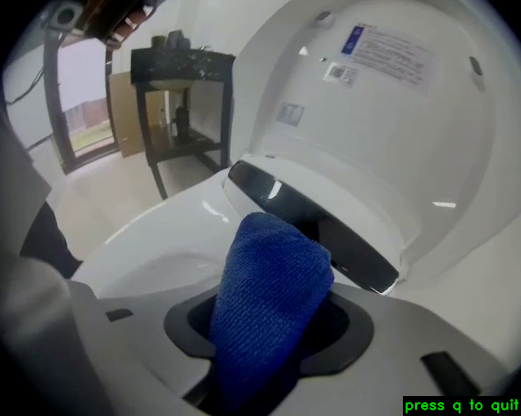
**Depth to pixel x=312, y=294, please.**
About 6.0 centimetres from the camera.

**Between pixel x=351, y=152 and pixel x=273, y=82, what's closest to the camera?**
The closer one is pixel x=351, y=152.

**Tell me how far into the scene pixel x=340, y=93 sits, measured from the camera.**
Maybe 14.7 centimetres.

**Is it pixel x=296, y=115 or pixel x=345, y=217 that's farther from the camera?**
My answer is pixel x=296, y=115.

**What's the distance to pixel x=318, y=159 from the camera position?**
I'd say 21.3 centimetres.

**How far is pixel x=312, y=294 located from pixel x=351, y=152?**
Roughly 21.1 centimetres.

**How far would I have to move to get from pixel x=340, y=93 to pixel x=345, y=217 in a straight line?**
Roughly 19.2 centimetres.

